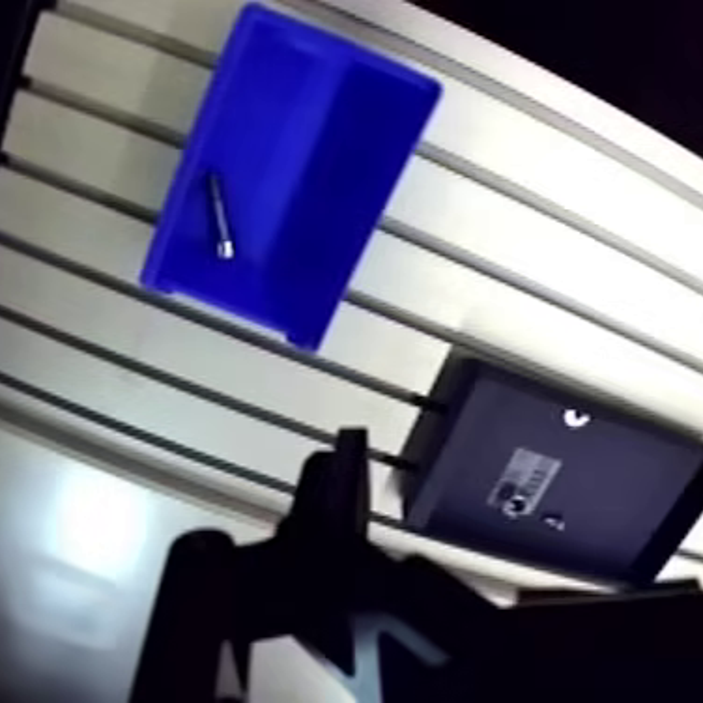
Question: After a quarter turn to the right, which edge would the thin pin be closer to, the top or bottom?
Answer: top

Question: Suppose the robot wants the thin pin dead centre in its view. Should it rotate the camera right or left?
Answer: left

